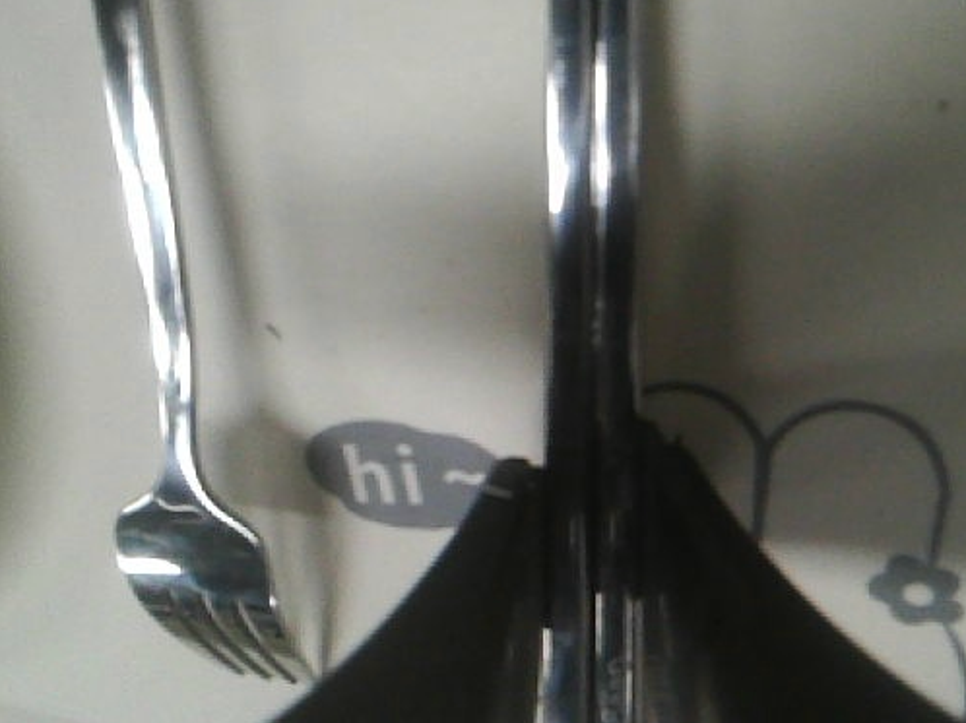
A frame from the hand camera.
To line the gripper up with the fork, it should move 57 millimetres to the left and 14 millimetres down.
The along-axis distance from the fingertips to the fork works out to 12 millimetres.
